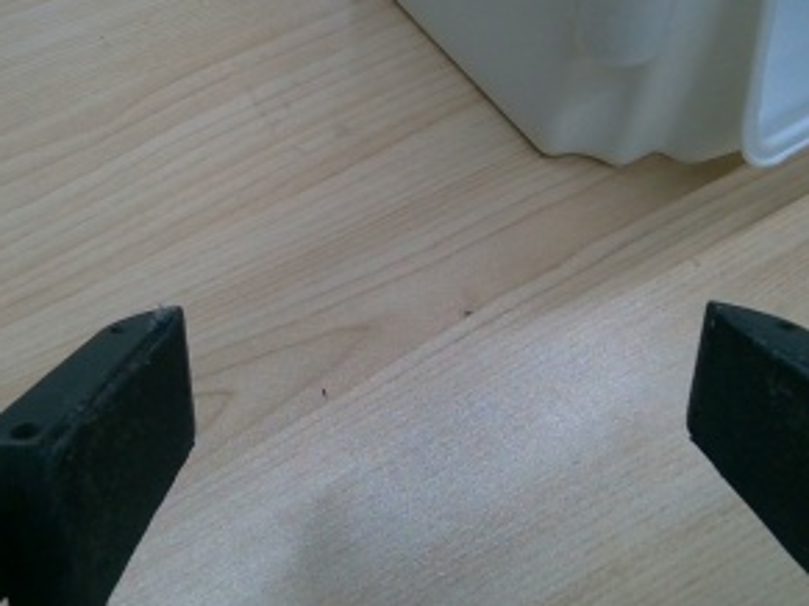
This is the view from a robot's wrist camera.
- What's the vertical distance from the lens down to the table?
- 14.7 cm
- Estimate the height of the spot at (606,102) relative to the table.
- 2.8 cm
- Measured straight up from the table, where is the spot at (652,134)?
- 1.6 cm
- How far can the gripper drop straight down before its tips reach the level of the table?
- 4.5 cm
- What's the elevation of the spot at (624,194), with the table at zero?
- 0.0 cm
